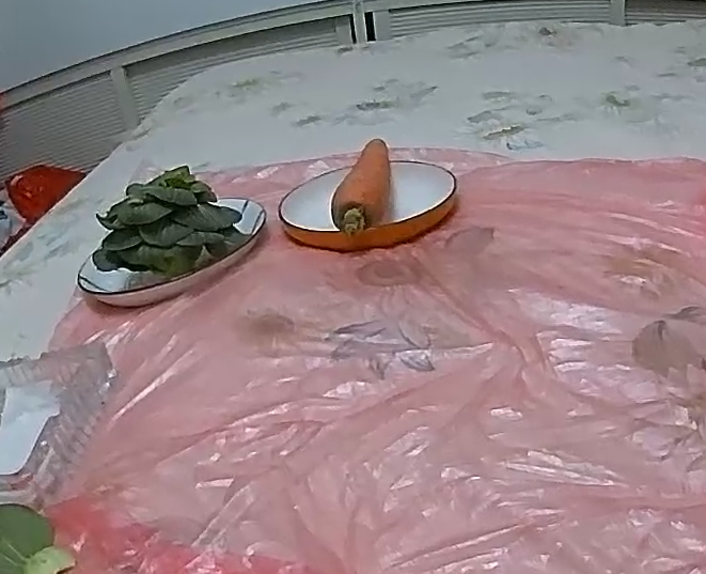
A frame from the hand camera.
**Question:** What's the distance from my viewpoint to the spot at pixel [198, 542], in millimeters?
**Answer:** 316 millimeters

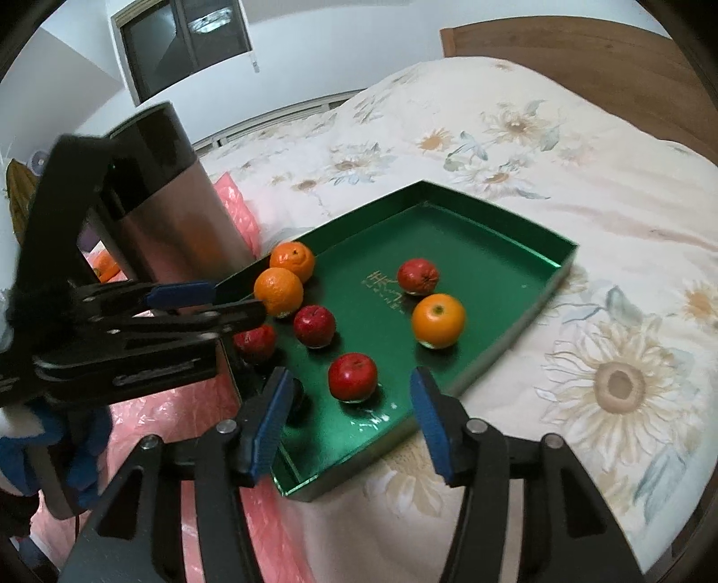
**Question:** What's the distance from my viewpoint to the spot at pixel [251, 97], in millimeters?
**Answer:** 1418 millimeters

